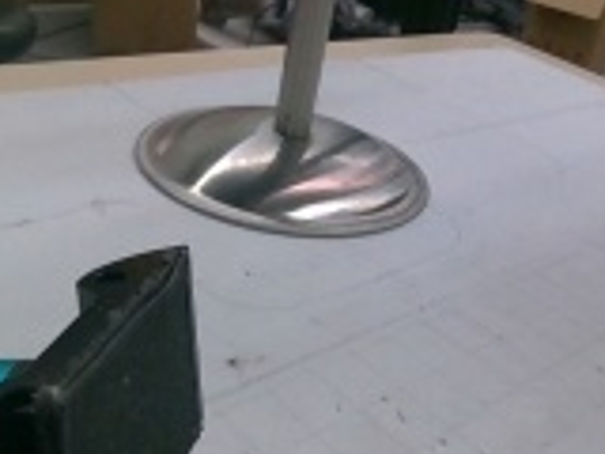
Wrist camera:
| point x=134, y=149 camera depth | 41.6 cm |
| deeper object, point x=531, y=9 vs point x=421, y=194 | Point x=531, y=9 |
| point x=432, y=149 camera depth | 48.3 cm |
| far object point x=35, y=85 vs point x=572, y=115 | Point x=572, y=115 |
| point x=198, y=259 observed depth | 33.8 cm |
